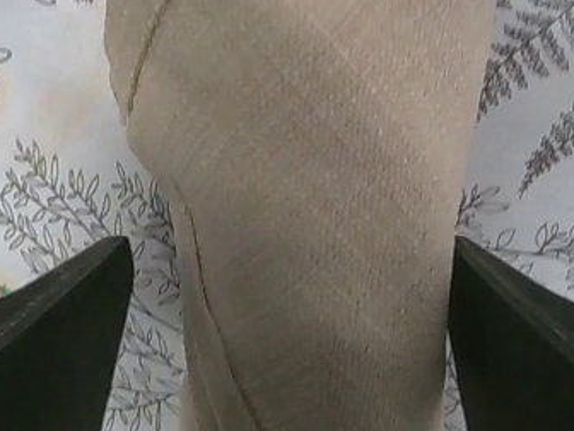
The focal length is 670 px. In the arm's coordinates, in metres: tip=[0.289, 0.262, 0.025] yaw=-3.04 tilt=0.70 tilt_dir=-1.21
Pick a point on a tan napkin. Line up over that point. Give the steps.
Tan napkin: pixel (303, 0)
Going straight down, the gripper lands at: (284, 253)
Offset right in the image ≈ 0.011 m
Offset up in the image ≈ 0.052 m
Image right, in the arm's axes = (cos(yaw), sin(yaw)) = (cos(-3.04), sin(-3.04)) = (-0.995, -0.101)
Image up, in the arm's axes = (-sin(yaw), cos(yaw)) = (0.101, -0.995)
Move = offset right · image right + offset up · image up = 0.011 · (-0.995, -0.101) + 0.052 · (0.101, -0.995) = (-0.006, -0.053) m
Goal = tip + move = (0.289, 0.262) + (-0.006, -0.053) = (0.283, 0.209) m
Distance to move = √((-0.006)² + (-0.053)²) = 0.053 m
Lined up to begin with (within 0.02 m)? 0.053 ≥ 0.02, so no
